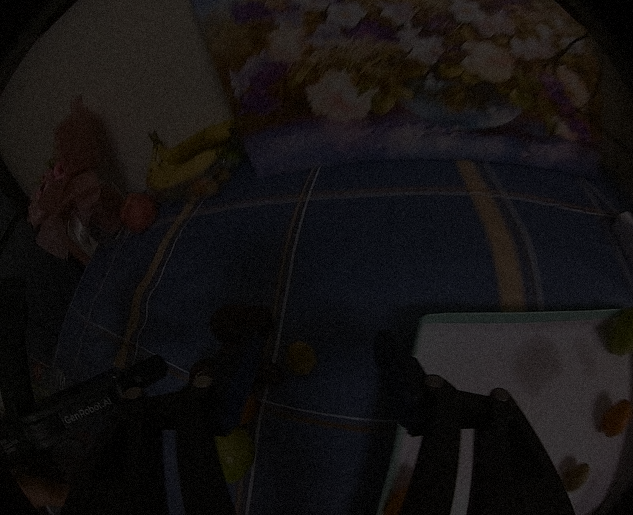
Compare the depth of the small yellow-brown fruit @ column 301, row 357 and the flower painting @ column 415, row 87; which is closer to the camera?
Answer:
small yellow-brown fruit
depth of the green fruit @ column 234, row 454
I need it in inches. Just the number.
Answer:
5.1
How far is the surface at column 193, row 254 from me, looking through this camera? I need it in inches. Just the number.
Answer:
11.6
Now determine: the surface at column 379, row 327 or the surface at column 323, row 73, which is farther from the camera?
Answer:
surface at column 323, row 73
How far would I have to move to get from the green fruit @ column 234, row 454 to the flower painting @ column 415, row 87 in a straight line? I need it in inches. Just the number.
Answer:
15.6
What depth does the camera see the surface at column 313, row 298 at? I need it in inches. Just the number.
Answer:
8.3
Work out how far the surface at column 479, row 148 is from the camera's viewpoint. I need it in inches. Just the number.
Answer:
9.2
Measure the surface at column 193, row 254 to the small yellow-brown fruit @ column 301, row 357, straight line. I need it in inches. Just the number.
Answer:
8.4
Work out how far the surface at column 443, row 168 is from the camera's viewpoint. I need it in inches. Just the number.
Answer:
10.0
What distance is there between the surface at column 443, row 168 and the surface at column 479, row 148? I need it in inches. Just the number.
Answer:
2.6
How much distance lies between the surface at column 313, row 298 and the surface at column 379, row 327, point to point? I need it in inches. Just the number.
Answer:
2.5
